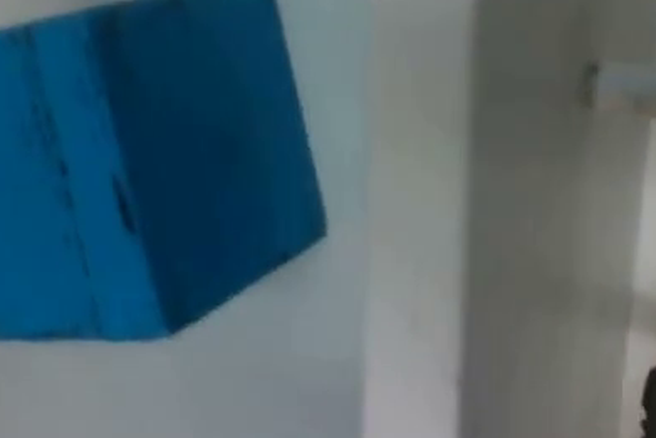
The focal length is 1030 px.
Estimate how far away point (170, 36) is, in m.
0.167
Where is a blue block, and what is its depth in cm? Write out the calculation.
Position in the image: (108, 158)
Edge pixels: (71, 15), (146, 338)
Size in pixels = sqrt((146 - 71)**2 + (338 - 15)**2) = 332 px
Actual size ~ 5.0 cm
Depth = focal length * actual size / size in pixels = 1030 * 5.0 / 332 = 15.5 cm
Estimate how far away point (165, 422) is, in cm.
23.2
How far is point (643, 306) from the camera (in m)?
0.159
